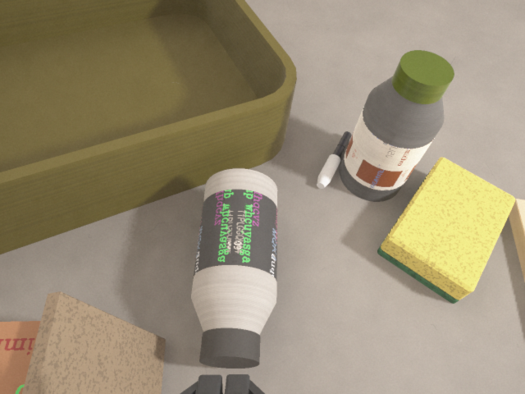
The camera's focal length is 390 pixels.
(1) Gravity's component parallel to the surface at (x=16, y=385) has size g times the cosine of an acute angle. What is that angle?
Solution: Approximately 90°
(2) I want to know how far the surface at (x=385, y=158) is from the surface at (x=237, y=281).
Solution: Approximately 0.123 metres
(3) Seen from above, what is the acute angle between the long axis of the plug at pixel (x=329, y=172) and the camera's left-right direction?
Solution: Approximately 63°
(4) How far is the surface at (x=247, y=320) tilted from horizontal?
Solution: Approximately 37°
